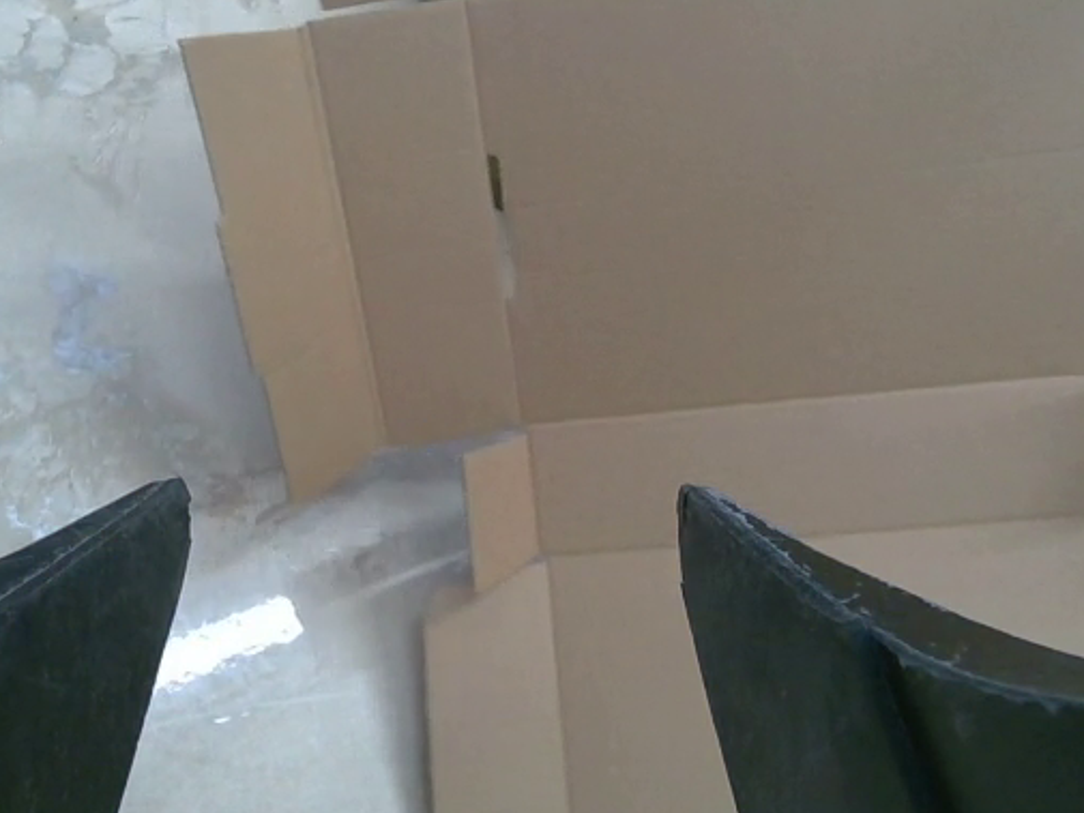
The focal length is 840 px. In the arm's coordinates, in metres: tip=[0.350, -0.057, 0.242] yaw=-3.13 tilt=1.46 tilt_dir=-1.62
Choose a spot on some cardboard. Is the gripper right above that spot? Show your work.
Cardboard: at (840, 166)
Spot straight below the gripper: (151, 726)
Gap right in the image: about 0.166 m
Gap up in the image: about 0.172 m
Image right, in the arm's axes = (cos(yaw), sin(yaw)) = (cos(-3.13), sin(-3.13)) = (-1.000, -0.012)
Image up, in the arm's axes = (-sin(yaw), cos(yaw)) = (0.012, -1.000)
Move = gap right * image right + gap up * image up = 0.166 * (-1.000, -0.012) + 0.172 * (0.012, -1.000) = (-0.164, -0.174) m
Goal = tip + move = (0.350, -0.057) + (-0.164, -0.174) = (0.186, -0.231) m
Length of the move = sqrt((-0.164)^2 + (-0.174)^2) = 0.239 m
Lined up (within 0.02 m)? 0.239 >= 0.02, so no
